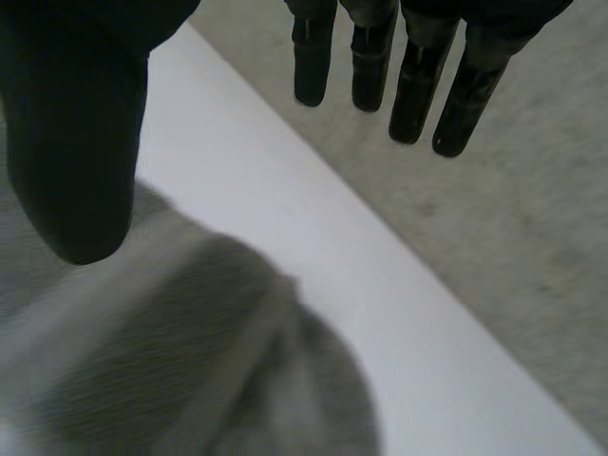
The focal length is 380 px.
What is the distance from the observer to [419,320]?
1.570 ft

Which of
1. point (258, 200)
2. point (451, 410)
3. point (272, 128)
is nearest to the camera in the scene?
point (451, 410)

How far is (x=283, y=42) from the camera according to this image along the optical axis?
2.305ft

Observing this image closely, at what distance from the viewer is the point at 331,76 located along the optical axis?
66.6cm

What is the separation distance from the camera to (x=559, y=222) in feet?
1.720

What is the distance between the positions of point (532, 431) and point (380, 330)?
22.3cm

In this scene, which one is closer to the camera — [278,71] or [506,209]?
[506,209]

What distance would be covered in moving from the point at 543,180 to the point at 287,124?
1.420 ft

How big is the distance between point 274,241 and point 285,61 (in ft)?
1.393

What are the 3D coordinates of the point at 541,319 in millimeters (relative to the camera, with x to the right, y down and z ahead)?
(357, 141, 551)

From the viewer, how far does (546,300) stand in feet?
1.786

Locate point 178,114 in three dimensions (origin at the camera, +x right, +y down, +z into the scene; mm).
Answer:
(-166, -150, 505)

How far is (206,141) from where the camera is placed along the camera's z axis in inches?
19.74

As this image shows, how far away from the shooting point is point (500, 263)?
0.569 metres

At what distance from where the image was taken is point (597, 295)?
513mm

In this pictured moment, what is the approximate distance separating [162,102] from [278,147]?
0.618ft

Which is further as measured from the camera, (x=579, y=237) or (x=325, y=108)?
(x=325, y=108)

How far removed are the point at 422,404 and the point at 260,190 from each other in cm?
30.8

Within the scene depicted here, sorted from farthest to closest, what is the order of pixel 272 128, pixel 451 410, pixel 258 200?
1. pixel 272 128
2. pixel 258 200
3. pixel 451 410

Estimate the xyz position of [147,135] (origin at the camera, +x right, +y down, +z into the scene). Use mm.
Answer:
(-182, -107, 445)

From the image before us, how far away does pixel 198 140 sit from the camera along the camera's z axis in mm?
492

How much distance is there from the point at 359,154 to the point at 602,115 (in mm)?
340
